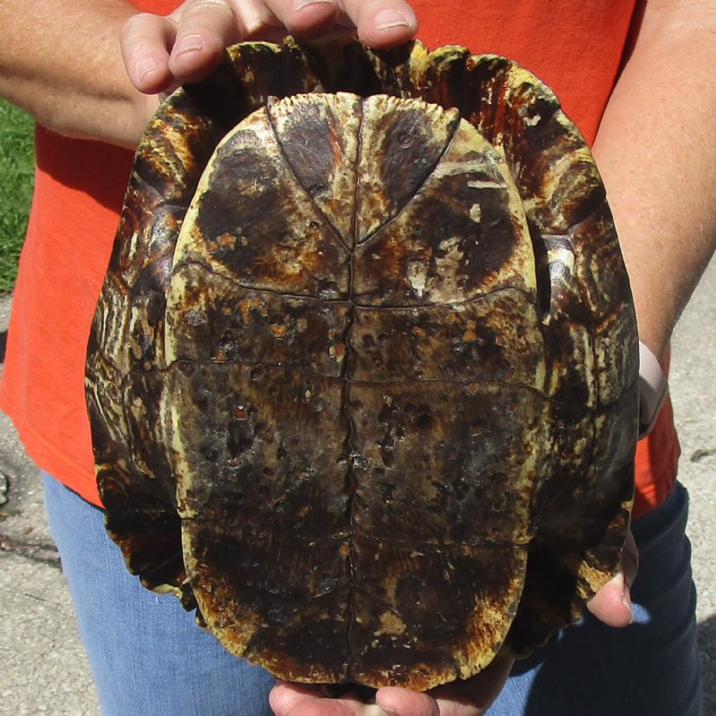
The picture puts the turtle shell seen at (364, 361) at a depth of 570 mm.
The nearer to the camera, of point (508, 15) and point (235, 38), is point (235, 38).
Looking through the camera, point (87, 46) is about 650 mm away.
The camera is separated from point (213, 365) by 571 mm.
